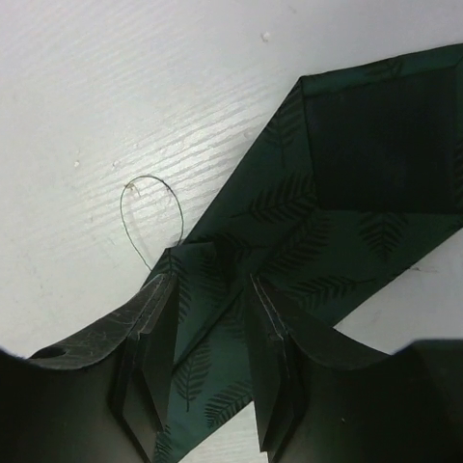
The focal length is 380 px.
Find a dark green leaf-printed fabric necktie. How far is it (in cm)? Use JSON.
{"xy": [358, 178], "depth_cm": 12.4}
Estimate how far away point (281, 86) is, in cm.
13.9
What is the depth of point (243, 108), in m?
0.144
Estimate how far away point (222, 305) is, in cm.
15.2
